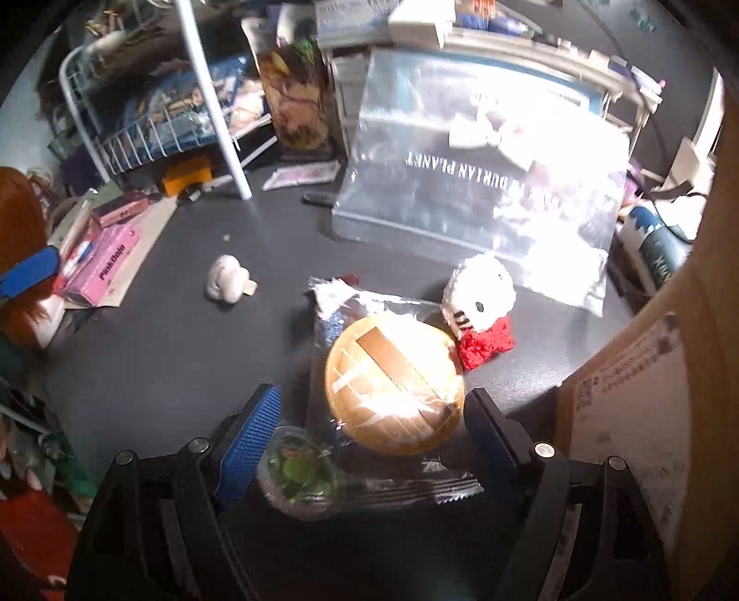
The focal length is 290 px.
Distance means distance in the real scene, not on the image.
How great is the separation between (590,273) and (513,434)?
0.17 metres

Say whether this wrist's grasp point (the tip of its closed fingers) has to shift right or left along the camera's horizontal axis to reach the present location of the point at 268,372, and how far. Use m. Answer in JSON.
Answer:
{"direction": "left", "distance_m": 0.062}

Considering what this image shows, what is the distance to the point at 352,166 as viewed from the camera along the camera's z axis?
0.20 metres

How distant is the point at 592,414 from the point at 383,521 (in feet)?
0.36

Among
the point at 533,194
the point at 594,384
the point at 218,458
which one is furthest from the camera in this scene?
the point at 533,194

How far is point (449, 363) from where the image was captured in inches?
5.22

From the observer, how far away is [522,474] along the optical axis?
0.204ft

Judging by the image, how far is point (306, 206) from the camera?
252mm

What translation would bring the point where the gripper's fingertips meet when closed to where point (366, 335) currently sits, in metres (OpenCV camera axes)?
(-0.002, -0.027, 0.002)

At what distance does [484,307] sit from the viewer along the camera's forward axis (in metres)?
0.14

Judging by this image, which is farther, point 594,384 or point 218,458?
point 594,384

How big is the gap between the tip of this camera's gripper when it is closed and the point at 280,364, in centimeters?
6.6

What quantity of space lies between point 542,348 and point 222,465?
0.578 feet

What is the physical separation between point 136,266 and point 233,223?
0.14m

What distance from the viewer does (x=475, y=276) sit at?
0.475ft

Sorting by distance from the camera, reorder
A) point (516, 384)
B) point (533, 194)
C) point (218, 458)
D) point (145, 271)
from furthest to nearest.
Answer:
point (145, 271) > point (533, 194) > point (516, 384) > point (218, 458)

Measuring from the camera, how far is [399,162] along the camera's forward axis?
19.5cm

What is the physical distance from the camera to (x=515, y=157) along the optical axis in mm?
168

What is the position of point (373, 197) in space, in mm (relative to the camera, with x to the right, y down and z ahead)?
(4, -89, 204)

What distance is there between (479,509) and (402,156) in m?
0.24

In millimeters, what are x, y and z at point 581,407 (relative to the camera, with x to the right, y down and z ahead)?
(100, 44, 102)

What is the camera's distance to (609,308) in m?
0.16

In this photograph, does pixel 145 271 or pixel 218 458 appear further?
pixel 145 271

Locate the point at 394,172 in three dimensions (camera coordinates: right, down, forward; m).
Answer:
(0.020, -0.109, 0.198)

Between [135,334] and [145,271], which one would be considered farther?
[145,271]

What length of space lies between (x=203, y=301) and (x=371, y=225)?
5.72 inches

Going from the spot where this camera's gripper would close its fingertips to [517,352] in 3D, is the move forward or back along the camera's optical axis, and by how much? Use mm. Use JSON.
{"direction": "forward", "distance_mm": 26}
